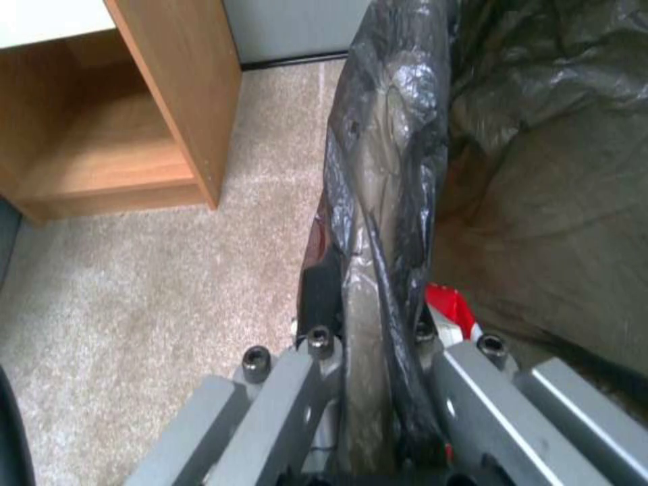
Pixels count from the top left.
the spot at (306, 58) further from lens than the spot at (285, 156)
A. Yes
B. No
Answer: A
How do the spot at (71, 168) and the spot at (132, 441) compare, which is closer to the camera?
A. the spot at (71, 168)
B. the spot at (132, 441)
Answer: B
How far is it from the spot at (165, 378) over to the spot at (30, 92)?
A. 56.3 cm
B. 97.7 cm
Answer: A
camera distance: the spot at (30, 92) less than the spot at (165, 378)?
A. Yes
B. No
Answer: B
